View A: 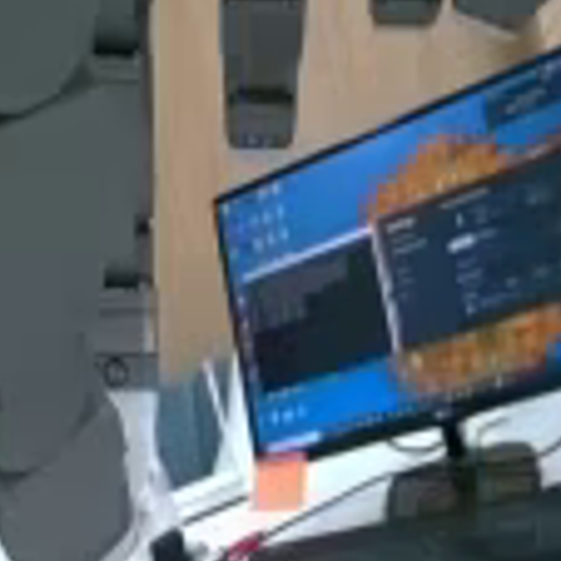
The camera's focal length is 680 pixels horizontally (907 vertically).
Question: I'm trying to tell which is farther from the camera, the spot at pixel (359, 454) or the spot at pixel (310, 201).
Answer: the spot at pixel (359, 454)

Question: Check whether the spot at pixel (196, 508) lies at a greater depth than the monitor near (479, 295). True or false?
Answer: true

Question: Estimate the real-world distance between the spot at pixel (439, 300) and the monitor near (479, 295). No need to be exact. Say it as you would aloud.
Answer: five centimetres

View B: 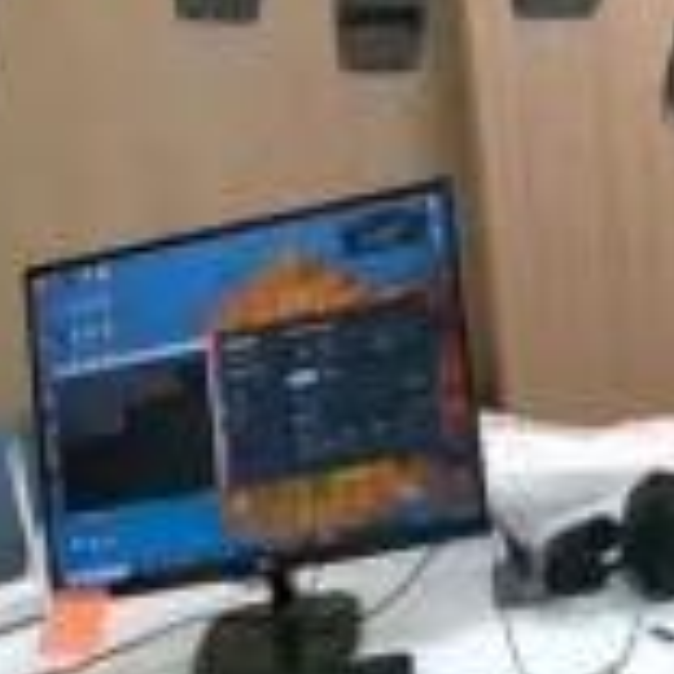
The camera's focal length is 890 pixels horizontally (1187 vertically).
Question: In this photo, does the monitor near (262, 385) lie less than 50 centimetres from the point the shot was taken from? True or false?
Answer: false

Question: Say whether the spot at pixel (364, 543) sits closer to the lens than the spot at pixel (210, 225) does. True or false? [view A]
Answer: true

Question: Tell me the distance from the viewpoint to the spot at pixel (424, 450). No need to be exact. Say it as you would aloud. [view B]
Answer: one hundred six centimetres

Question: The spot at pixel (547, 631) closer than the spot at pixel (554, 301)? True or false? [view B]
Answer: true

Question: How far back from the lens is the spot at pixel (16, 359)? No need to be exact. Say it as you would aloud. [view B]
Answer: two hundred seventy-four centimetres

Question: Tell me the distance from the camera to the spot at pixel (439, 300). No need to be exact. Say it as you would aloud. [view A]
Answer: ninety-five centimetres

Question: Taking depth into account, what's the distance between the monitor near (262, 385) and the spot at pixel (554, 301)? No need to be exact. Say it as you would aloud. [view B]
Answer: one hundred seventy centimetres

